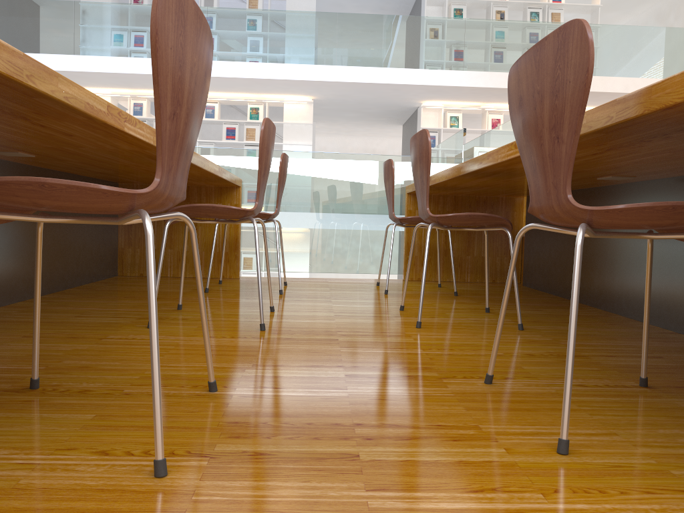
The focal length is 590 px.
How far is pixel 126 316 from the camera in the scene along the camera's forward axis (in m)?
2.10

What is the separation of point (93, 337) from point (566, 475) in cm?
137

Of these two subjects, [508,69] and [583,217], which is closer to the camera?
[583,217]

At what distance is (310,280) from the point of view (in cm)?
360

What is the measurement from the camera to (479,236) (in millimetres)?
3801

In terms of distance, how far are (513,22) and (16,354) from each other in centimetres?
848

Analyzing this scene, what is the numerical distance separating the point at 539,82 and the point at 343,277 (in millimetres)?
12777

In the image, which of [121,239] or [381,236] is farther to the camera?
[381,236]

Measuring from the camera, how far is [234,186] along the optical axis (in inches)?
138

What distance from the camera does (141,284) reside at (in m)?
3.13

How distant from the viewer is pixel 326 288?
3223 mm

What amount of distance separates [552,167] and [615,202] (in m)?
1.69

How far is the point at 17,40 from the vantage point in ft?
26.8

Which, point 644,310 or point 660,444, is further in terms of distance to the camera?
point 644,310

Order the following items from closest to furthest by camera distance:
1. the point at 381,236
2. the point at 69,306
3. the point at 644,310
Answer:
the point at 644,310, the point at 69,306, the point at 381,236

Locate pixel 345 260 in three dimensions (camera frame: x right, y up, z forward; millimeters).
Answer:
(19, -28, 3803)

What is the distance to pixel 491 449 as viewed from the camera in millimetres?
947

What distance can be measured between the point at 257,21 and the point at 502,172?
7.04 metres

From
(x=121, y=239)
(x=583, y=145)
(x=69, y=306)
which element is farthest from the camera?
(x=121, y=239)

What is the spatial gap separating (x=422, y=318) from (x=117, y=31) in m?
7.66

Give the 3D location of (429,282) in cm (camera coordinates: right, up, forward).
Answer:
(54, -16, 370)

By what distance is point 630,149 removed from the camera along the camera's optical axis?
4.84 feet

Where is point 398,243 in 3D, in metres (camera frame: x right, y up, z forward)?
(0.37, 0.08, 3.84)
